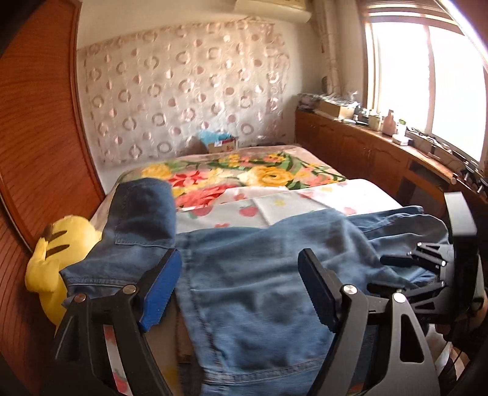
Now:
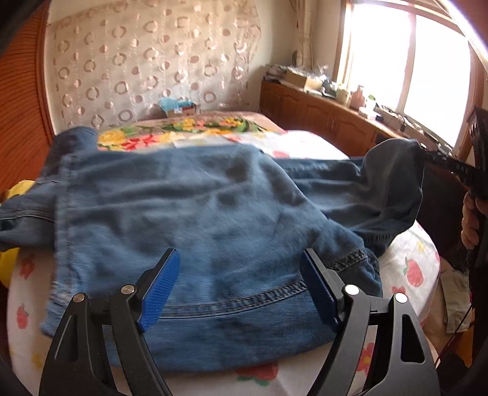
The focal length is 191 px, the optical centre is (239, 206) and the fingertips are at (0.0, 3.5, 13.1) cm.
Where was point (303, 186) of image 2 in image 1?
[374, 245]
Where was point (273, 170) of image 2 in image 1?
[357, 236]
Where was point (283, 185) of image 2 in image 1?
[365, 249]
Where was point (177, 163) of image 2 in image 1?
[288, 238]
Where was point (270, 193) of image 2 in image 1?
[357, 258]
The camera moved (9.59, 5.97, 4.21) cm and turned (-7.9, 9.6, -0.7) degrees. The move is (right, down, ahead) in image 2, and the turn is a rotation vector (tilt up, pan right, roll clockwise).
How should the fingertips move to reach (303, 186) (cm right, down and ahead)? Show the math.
Same point in image 1: (374, 245)
Lens distortion: too large to triangulate
Estimated depth ≈ 25.5 cm
Right of the camera ≈ 9.0 cm
Down from the camera ≈ -2.8 cm
From the fingertips = (right, down, depth) - fingertips = (9.0, -2.8, 25.5) - (0.0, 3.5, 13.1) = (9.0, -6.3, 12.4) cm
Would closing now pinch that exact spot? no
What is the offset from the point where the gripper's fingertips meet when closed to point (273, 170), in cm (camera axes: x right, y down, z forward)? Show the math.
Same point in image 1: (357, 236)
Lens distortion: too large to triangulate
Estimated depth ≈ 23.8 cm
Right of the camera = (x - centre x) · depth / focal length = (273 - 239) · 23.8 / 191 = 4.2 cm
Down from the camera = (y - centre y) · depth / focal length = (170 - 206) · 23.8 / 191 = -4.5 cm
From the fingertips = (right, down, depth) - fingertips = (4.2, -4.5, 23.8) - (0.0, 3.5, 13.1) = (4.2, -8.0, 10.7) cm
Would closing now pinch that exact spot? no
